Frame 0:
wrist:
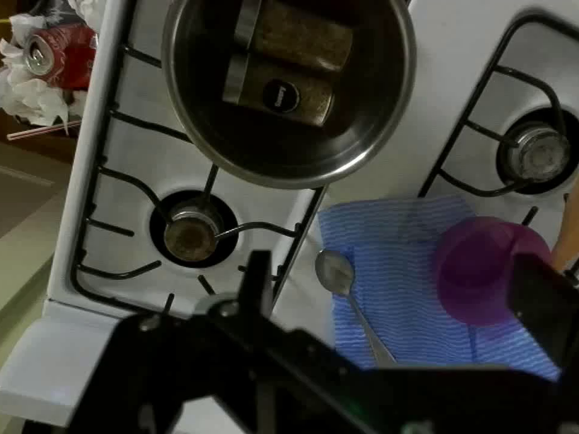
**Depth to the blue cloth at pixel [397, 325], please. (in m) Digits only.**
0.510

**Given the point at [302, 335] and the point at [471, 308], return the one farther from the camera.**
point at [471, 308]

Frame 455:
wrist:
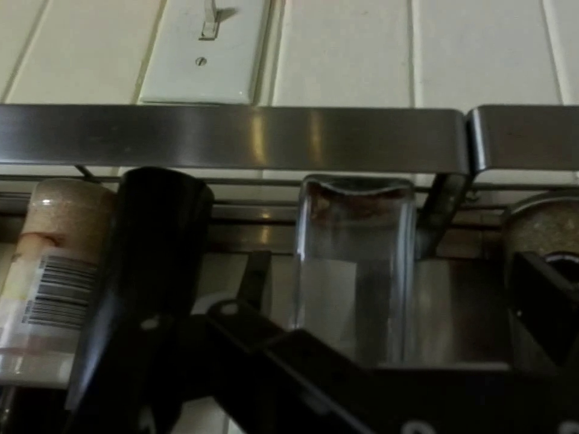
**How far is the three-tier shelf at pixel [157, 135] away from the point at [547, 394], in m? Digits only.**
0.137

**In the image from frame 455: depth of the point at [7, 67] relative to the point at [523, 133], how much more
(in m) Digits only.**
0.143

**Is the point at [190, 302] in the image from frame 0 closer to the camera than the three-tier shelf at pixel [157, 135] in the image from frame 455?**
no

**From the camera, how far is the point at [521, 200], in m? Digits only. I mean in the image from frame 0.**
0.492

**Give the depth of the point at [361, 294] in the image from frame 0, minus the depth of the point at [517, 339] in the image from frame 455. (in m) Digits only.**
0.331

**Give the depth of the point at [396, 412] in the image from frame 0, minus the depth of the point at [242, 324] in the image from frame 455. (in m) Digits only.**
-0.037

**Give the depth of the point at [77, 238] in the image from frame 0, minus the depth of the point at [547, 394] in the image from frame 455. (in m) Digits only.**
0.426

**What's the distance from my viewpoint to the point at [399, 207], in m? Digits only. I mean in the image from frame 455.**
0.162

